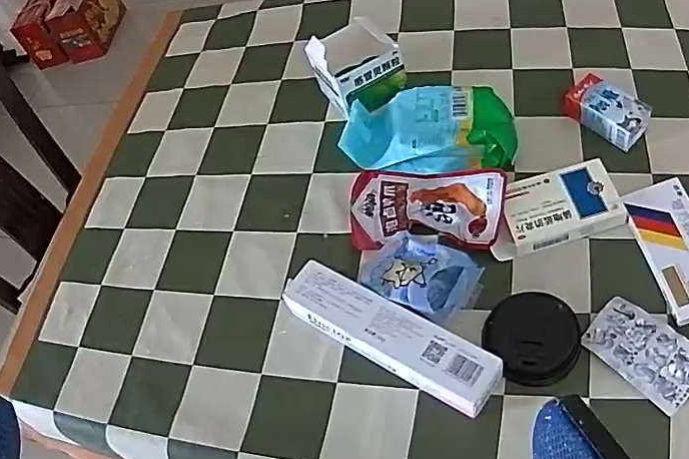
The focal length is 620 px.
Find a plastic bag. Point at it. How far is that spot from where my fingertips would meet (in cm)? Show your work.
Where the fingertips would meet: at (280, 394), depth ≈ 12.9 cm
Plastic bag: at (432, 127), depth ≈ 62.4 cm
Forward = object depth - fingertip depth = 62.4 - 12.9 = 49.5 cm
Right of the fingertips ≈ 16.2 cm
Down from the fingertips ≈ -13.7 cm
Straight-line distance = √(forward² + right² + down²) = √(49.5² + 16.2² + (-13.7)²) = 53.9 cm
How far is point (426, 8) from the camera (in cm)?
77.2
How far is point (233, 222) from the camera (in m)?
0.67
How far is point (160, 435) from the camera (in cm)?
54.8
